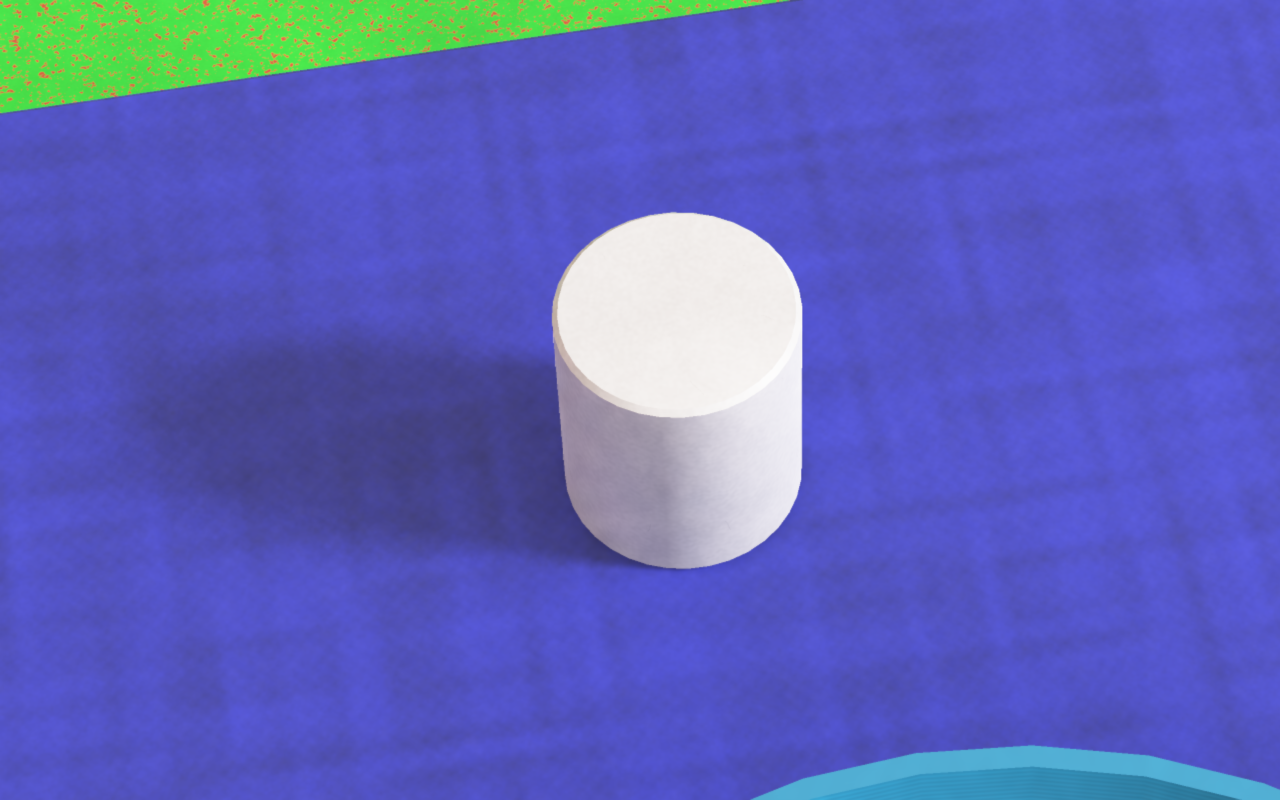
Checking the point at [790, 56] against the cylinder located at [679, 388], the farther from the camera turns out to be the point at [790, 56].
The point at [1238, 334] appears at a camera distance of 60 centimeters.
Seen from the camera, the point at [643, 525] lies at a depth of 57 centimeters.
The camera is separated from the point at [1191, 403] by 59 centimeters.
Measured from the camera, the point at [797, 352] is 55 centimeters away.
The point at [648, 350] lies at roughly 55 centimeters from the camera.
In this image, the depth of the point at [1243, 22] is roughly 63 centimeters.
